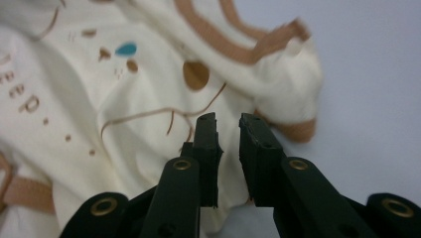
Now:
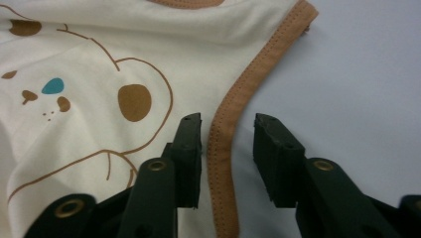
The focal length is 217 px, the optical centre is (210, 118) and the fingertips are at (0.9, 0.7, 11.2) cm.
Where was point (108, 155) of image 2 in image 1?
[172, 114]
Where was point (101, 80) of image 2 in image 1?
[169, 52]
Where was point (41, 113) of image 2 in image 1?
[112, 71]
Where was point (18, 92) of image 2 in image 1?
[96, 49]
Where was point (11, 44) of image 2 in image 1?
[92, 7]
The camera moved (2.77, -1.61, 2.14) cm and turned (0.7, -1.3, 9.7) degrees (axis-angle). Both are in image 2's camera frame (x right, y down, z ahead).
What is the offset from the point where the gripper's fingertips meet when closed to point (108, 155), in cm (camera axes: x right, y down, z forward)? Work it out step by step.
Same point in image 1: (172, 114)
Lens distortion: small
With the camera's turn undone = (172, 114) rotated by (-0.7, 1.3, -9.7) degrees = (177, 123)
Disparity in x = 177 - 108 = 69 px
Pixels from centre = 177 - 210 = -33 px
Depth = (focal length × move right - pixels from centre × move ahead) / disparity = (217 × 2.77 - (-33) × 2.14) / 69 = (601.09 - (-70.62)) / 69 = 671.71 / 69 = 9.7 cm
Right of the camera = (x - centre x) × depth / focal length = (108 - 210) × 9.7 / 217 = -4.6 cm
Down from the camera = (y - centre y) × depth / focal length = (155 - 118) × 9.7 / 217 = 1.7 cm
Offset = (right, down, depth) - fingertips = (-4.6, 1.7, 9.7) - (0.9, 0.7, 11.2) = (-5.5, 1.0, -1.5) cm
Would closing now pinch that exact spot? no
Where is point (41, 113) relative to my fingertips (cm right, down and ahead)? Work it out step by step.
Same point in image 1: (112, 71)
Lens distortion: small
With the camera's turn undone = (112, 71) rotated by (-0.7, 1.3, -9.7) degrees = (112, 91)
Disparity in x = 112 - 41 = 71 px
Pixels from centre = 112 - 210 = -98 px
Depth = (focal length × move right - pixels from centre × move ahead) / disparity = (217 × 2.77 - (-98) × 2.14) / 71 = (601.09 - (-209.72)) / 71 = 810.81 / 71 = 11.4 cm
Right of the camera = (x - centre x) × depth / focal length = (41 - 210) × 11.4 / 217 = -8.9 cm
Down from the camera = (y - centre y) × depth / focal length = (113 - 118) × 11.4 / 217 = -0.3 cm
Offset = (right, down, depth) - fingertips = (-8.9, -0.3, 11.4) - (0.9, 0.7, 11.2) = (-9.8, -1.0, 0.2) cm
Would closing now pinch that exact spot? no
